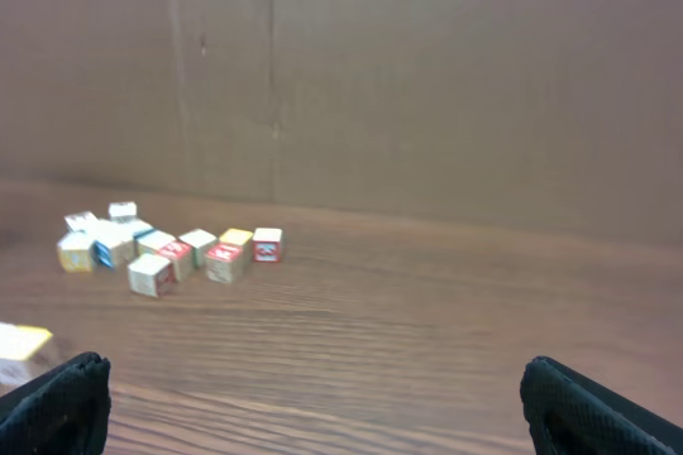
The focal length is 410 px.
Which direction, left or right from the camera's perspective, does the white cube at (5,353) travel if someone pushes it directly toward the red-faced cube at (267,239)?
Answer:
Right
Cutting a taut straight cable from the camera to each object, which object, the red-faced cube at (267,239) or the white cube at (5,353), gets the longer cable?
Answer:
The red-faced cube
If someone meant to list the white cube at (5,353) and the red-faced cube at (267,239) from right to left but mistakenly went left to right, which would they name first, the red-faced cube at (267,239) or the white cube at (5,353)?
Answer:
The white cube
